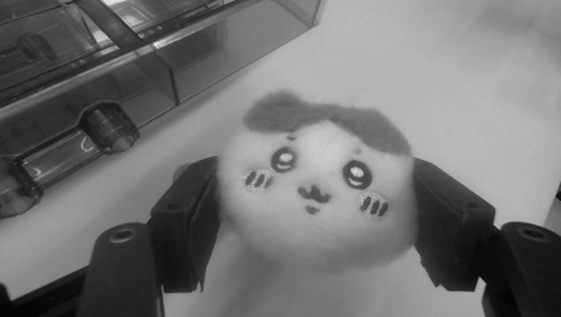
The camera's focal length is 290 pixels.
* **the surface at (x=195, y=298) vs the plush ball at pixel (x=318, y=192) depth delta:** 0.059 meters
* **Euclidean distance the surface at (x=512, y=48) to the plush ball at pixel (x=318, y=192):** 0.310 meters
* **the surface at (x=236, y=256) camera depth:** 0.145 meters
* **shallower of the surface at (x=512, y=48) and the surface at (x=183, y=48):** the surface at (x=183, y=48)
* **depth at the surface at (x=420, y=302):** 0.148 meters
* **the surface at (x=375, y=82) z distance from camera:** 0.221 meters
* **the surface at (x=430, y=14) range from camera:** 0.280 meters
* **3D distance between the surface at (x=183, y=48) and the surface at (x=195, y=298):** 0.110 meters
